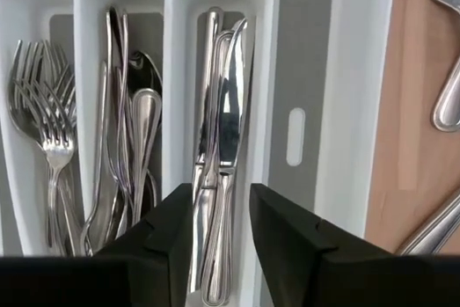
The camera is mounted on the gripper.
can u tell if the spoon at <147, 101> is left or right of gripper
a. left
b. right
a.
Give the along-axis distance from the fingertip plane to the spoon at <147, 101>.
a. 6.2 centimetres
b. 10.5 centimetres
b.
